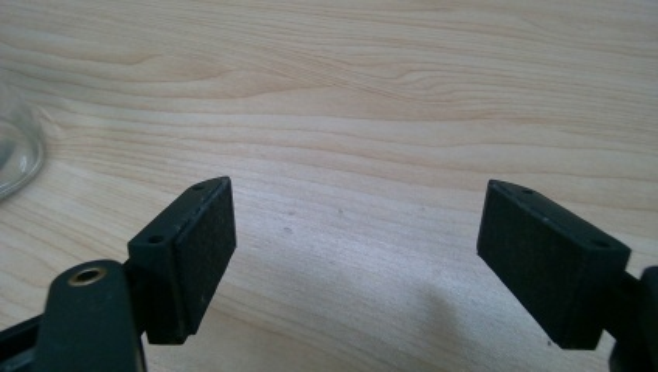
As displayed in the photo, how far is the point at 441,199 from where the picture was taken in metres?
0.15

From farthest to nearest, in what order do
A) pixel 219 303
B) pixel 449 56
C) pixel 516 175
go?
pixel 449 56 > pixel 516 175 > pixel 219 303

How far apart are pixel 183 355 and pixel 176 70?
157 millimetres

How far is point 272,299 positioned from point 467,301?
7.2 cm

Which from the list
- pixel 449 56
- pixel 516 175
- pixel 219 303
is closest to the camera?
pixel 219 303

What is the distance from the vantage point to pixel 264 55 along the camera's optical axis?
205mm

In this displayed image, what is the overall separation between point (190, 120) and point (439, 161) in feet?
0.42

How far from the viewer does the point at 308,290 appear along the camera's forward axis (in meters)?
0.13

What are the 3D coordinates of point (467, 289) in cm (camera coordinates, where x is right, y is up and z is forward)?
(5.2, -3.9, 12.6)

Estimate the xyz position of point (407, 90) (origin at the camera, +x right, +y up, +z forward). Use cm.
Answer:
(4.3, 5.2, 18.6)

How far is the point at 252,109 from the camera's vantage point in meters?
0.18

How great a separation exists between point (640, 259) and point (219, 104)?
0.20 metres

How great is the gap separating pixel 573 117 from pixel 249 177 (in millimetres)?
167

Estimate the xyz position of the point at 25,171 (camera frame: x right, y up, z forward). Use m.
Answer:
(-0.145, 0.007, 0.160)

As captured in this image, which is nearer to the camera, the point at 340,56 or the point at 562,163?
the point at 562,163

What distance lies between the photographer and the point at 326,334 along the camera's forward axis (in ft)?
0.39

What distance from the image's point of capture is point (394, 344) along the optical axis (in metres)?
0.12

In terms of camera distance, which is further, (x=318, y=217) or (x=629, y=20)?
(x=629, y=20)

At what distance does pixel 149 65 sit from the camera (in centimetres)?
20.3

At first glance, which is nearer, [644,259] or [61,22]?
[644,259]

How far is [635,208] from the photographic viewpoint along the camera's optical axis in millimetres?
143

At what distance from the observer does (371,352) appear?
0.12m

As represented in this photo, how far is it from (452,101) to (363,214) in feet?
0.28
